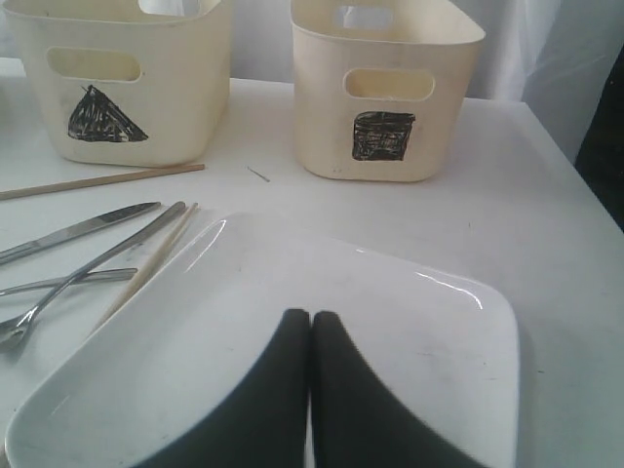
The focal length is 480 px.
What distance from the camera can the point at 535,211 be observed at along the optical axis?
0.476 metres

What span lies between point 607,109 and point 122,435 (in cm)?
78.8

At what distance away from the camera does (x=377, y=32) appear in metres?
0.651

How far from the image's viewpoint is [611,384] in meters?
0.317

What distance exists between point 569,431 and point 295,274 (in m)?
0.207

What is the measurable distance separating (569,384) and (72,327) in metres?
0.334

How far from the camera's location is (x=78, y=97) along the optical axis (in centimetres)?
46.6

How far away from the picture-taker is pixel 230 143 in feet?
1.859

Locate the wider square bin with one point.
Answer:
(385, 97)

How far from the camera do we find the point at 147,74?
0.449 metres

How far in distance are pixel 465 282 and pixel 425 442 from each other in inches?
12.25

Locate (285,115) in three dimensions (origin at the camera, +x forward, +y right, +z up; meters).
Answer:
(0.635, -0.034, 0.129)

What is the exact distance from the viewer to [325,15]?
2.064 ft

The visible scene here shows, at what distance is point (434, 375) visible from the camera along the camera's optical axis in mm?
308

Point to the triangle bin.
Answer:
(117, 78)

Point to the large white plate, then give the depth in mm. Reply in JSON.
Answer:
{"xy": [390, 312], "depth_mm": 349}

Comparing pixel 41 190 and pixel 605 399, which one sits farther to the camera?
pixel 41 190

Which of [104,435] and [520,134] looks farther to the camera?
[520,134]

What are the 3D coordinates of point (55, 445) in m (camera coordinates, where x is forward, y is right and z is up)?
(0.263, -0.139, -0.126)

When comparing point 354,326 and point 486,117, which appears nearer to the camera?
point 354,326
